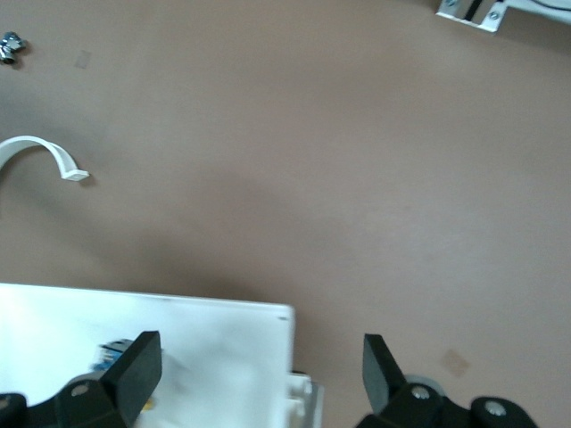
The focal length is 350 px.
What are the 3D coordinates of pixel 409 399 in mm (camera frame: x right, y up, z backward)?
(36, -55, -101)

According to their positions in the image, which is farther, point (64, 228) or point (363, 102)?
point (64, 228)

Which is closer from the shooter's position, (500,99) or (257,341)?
(257,341)

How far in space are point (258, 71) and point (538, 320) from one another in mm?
490

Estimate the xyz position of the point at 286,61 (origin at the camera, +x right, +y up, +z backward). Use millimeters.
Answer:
(-1, 223, -497)

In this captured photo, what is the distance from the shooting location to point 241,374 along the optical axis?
0.250m

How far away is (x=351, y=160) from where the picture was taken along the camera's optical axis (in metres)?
0.467

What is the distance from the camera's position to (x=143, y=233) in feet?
1.642

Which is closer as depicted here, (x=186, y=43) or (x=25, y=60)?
(x=186, y=43)

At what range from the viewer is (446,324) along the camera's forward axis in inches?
16.81

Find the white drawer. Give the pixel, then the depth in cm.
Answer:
[197, 349], 25.6 cm

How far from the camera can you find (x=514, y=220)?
1.405 feet

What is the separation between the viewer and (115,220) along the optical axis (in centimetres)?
51.0

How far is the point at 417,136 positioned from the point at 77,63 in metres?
0.538

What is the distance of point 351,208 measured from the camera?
460 millimetres

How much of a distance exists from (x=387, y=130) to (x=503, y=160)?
0.150 meters

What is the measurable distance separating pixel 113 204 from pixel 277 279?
0.271m

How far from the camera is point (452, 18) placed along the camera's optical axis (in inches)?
18.35
